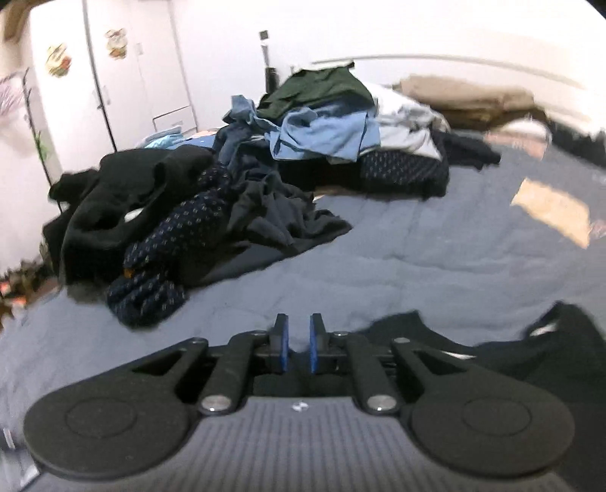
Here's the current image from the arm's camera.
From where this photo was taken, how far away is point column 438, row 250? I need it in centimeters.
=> 34.8cm
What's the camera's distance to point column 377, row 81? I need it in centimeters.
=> 122.9cm
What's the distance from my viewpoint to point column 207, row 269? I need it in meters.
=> 0.366m
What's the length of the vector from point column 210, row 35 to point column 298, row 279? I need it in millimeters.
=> 2098mm
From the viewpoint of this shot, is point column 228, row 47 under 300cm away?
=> Yes
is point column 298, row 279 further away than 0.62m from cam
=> No
